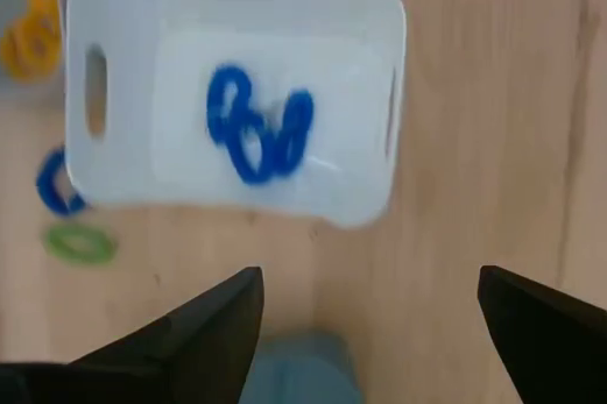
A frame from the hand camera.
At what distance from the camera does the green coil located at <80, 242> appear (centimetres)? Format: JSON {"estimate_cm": 30.7}
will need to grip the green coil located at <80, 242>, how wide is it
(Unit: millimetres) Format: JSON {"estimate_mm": 32}
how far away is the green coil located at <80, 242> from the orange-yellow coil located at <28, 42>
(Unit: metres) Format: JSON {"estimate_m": 0.162}
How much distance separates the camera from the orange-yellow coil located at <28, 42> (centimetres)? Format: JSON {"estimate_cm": 29.2}
